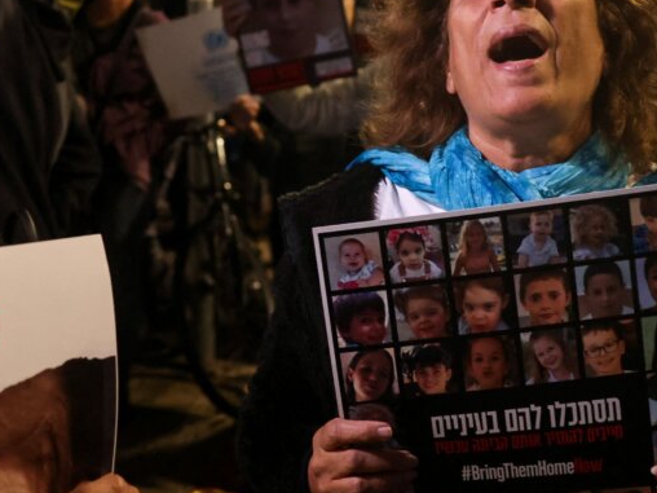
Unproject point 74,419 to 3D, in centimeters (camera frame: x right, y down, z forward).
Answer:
(-25, 17, 135)

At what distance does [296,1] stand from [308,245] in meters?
2.99

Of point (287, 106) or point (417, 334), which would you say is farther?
point (287, 106)

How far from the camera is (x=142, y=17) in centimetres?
555

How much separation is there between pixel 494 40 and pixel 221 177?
13.9 feet

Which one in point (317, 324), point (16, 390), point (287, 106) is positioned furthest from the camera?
point (287, 106)

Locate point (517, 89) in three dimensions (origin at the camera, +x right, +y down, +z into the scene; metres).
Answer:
(0.24, -0.20, 1.73)

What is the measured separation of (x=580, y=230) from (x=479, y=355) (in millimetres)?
174

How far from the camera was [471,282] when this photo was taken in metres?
1.51

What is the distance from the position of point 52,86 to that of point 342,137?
4.91 ft

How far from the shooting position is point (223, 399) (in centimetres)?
576

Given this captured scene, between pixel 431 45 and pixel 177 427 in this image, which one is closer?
pixel 431 45

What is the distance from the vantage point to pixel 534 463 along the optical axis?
4.96ft

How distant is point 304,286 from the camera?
177cm

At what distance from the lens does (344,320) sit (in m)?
1.54

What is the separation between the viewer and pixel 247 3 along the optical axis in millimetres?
4734

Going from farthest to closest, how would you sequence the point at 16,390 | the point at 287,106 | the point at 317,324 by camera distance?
the point at 287,106, the point at 317,324, the point at 16,390

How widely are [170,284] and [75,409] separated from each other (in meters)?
4.77

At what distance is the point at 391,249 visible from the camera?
151cm

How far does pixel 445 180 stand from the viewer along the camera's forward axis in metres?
1.77

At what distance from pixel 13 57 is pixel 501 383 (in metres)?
2.57

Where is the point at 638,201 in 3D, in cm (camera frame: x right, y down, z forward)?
(33, -5, 149)
